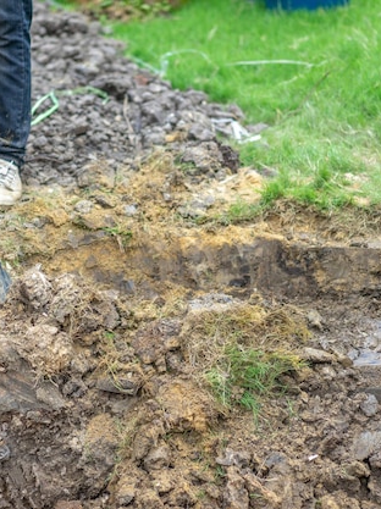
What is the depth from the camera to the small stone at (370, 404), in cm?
293.2
